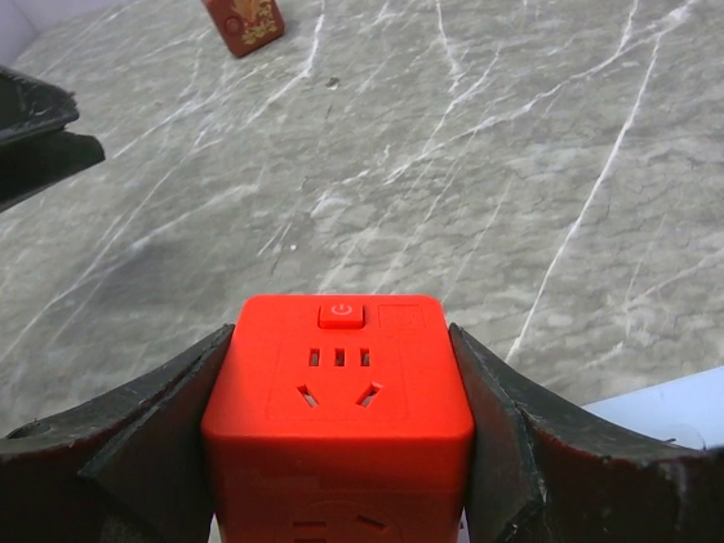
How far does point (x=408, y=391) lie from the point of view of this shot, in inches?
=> 4.6 inches
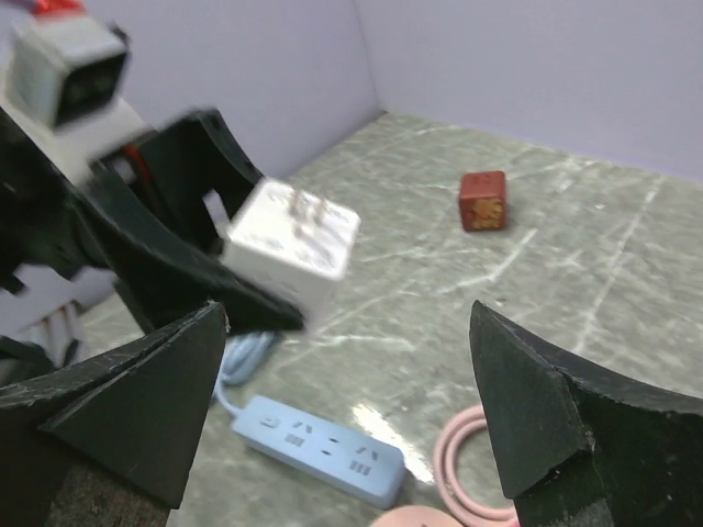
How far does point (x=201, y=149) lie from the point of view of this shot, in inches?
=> 10.4 inches
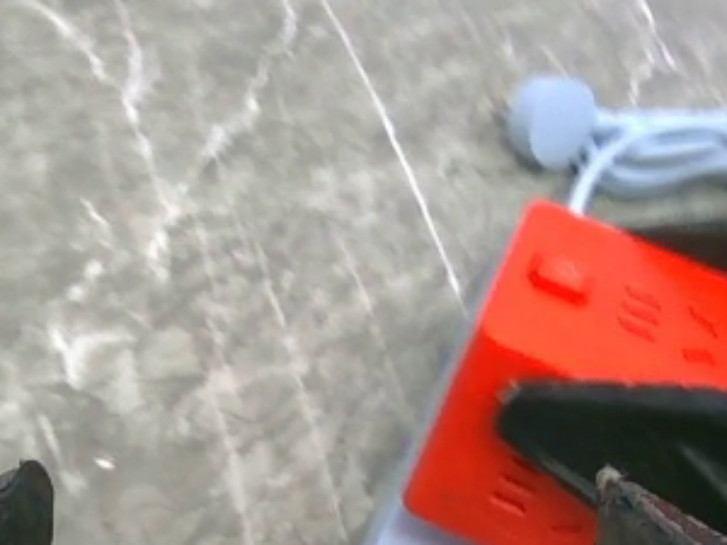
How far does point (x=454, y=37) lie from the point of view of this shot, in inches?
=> 18.0 inches
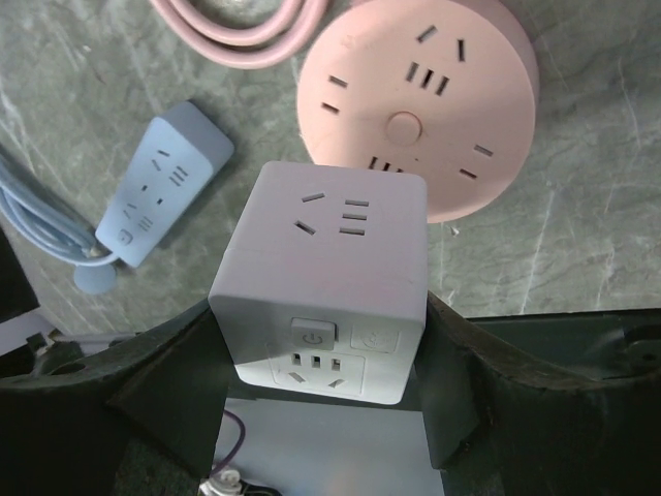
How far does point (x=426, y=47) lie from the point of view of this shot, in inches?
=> 5.8 inches
